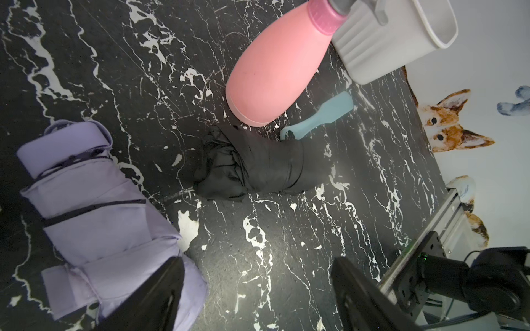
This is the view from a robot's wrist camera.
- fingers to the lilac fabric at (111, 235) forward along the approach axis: 3 centimeters
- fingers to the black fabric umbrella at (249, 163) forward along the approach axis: 10 centimeters
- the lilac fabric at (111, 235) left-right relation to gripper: left
